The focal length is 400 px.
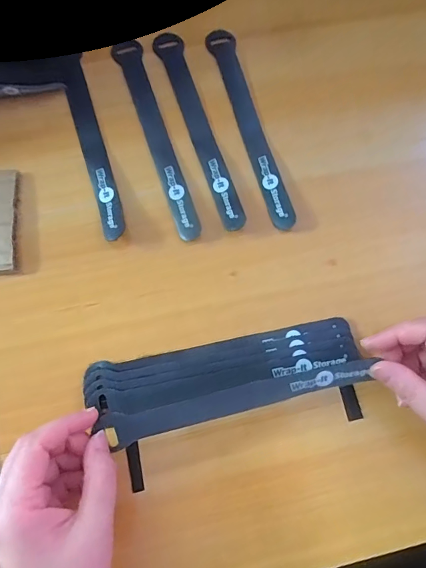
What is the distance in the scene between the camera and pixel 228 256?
1.050ft

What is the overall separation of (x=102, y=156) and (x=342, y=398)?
27.8cm

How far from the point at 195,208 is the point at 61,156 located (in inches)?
5.04

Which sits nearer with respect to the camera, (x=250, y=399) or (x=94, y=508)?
(x=94, y=508)

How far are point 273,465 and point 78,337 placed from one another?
172 millimetres

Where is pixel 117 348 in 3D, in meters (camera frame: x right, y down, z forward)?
(-0.072, 0.048, 0.297)

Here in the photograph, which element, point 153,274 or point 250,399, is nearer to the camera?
point 250,399

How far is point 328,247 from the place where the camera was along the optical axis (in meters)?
0.326

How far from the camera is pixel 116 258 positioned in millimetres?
320

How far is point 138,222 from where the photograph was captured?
327 mm

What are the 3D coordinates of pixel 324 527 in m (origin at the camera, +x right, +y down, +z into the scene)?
(0.079, 0.173, 0.281)

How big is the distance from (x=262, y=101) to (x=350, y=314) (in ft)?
0.692

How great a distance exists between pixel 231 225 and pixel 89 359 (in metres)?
0.151

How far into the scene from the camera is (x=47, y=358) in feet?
0.967

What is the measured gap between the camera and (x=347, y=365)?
271 millimetres

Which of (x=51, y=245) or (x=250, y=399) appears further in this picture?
(x=51, y=245)

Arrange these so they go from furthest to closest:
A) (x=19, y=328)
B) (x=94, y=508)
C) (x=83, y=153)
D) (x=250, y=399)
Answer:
1. (x=83, y=153)
2. (x=19, y=328)
3. (x=250, y=399)
4. (x=94, y=508)

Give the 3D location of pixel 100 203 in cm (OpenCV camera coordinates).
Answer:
(-9.3, -6.7, 32.8)

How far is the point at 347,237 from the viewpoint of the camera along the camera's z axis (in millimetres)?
329

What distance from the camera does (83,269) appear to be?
0.317 meters

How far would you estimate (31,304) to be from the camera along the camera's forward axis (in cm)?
30.7

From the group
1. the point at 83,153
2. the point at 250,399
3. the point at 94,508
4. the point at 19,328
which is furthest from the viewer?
the point at 83,153

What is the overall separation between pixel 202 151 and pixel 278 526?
0.298 metres
